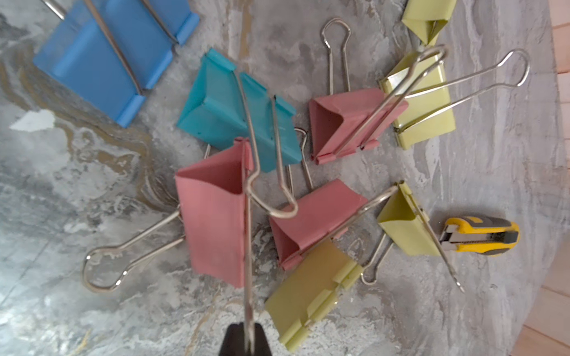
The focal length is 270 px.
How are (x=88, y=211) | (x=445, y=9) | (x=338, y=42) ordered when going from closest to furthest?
(x=88, y=211)
(x=338, y=42)
(x=445, y=9)

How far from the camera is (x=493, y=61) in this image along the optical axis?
0.272 m

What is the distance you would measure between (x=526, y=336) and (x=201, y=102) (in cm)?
64.1

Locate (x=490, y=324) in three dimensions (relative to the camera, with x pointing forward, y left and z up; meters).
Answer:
(0.390, -0.260, -0.176)

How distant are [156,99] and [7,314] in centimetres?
9.2

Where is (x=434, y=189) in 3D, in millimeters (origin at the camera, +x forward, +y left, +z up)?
(249, -122, -10)

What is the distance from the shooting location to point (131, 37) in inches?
3.24

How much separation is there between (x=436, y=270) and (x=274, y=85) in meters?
0.237

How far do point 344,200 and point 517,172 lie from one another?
302 millimetres

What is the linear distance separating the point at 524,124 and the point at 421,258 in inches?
8.05

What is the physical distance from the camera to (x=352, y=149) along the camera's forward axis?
171 millimetres

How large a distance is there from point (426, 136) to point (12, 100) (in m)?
0.218

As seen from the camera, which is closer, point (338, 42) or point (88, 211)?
point (88, 211)

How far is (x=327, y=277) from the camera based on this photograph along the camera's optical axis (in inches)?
5.73

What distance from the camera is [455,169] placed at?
0.264 metres

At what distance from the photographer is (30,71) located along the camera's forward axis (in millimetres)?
80

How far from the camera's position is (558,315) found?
19.67 inches

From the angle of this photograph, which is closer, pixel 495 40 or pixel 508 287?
pixel 495 40

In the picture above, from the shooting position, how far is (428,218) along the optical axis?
25.0cm

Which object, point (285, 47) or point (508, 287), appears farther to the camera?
point (508, 287)

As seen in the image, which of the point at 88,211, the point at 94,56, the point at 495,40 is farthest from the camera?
the point at 495,40

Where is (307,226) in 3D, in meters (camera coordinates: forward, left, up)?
(0.145, -0.010, -0.024)

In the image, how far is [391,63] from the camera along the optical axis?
0.188m
